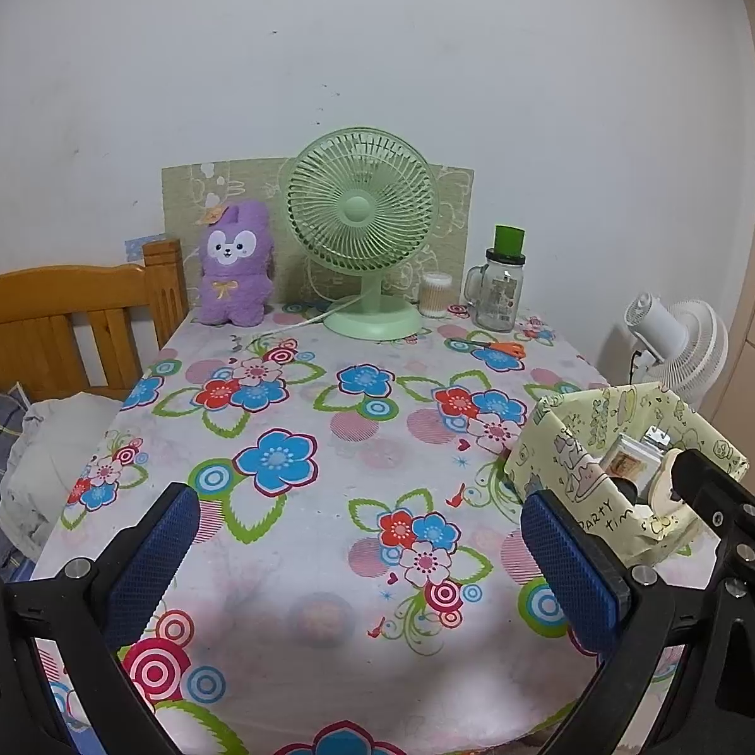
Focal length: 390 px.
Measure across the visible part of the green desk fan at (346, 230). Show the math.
Physical size: about 18.9 cm
Endpoints: (290, 223), (424, 241)
Size in pixels = sqrt((424 - 290)^2 + (241 - 223)^2) = 135 px
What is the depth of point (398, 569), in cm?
27.0
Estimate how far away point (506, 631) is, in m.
0.218
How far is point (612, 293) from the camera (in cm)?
80.0
